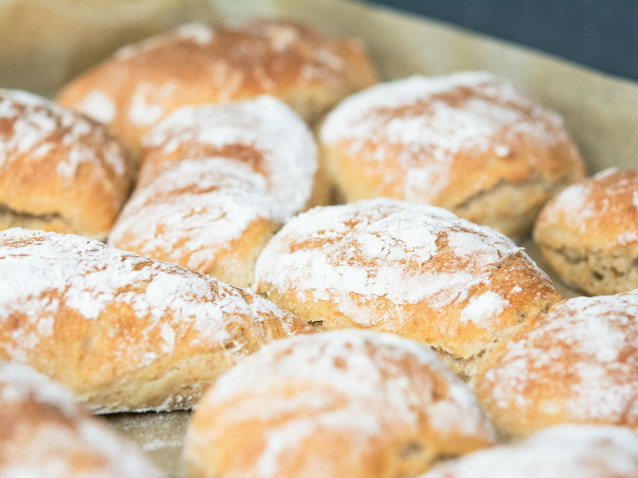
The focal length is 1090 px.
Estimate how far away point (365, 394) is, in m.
0.250
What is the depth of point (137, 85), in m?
0.401
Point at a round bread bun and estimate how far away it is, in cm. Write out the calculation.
Location: (219, 73)
Endpoints: (60, 94), (367, 55)
Apparent size = sqrt((367 - 60)^2 + (94 - 55)^2) = 309 px
True size ≈ 11.5 cm
Depth = focal length * true size / apparent size = 1090 * 11.5 / 309 = 40.6 cm
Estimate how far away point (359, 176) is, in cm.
36.1
